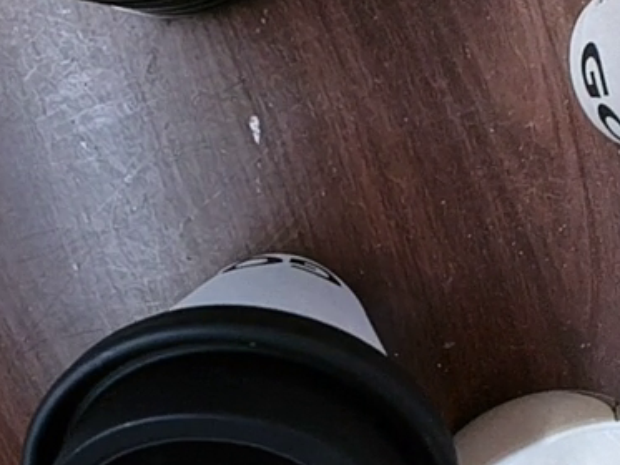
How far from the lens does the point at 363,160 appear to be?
0.19 meters

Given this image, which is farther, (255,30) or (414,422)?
(255,30)

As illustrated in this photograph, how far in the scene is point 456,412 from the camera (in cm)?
21.1

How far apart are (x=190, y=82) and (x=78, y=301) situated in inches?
3.74

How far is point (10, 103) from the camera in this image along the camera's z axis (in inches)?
7.53

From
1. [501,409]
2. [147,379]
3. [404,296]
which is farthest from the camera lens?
[404,296]

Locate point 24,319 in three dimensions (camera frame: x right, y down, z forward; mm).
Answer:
(-116, 36, 208)

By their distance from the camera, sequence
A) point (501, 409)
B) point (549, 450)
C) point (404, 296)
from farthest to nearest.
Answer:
point (404, 296) > point (501, 409) > point (549, 450)

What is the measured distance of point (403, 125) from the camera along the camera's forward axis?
0.19 metres

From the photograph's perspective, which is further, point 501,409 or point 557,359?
point 557,359

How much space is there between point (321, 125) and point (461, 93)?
5.0 cm

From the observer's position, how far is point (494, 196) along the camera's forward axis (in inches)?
7.67

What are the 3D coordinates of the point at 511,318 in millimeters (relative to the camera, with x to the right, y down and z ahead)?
(76, 32, 203)

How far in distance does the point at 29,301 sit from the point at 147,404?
15.3 cm

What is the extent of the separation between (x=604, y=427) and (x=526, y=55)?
12.5 cm

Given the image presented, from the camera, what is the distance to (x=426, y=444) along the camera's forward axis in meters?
0.09

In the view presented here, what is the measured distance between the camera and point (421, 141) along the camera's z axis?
19.2 centimetres

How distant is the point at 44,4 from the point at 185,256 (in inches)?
4.38

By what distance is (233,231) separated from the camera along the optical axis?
0.20m

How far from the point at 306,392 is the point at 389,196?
0.12m

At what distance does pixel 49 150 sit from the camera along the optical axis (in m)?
0.20

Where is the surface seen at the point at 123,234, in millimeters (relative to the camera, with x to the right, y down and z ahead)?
(-68, 1, 200)

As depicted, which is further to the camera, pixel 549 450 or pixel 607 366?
pixel 607 366
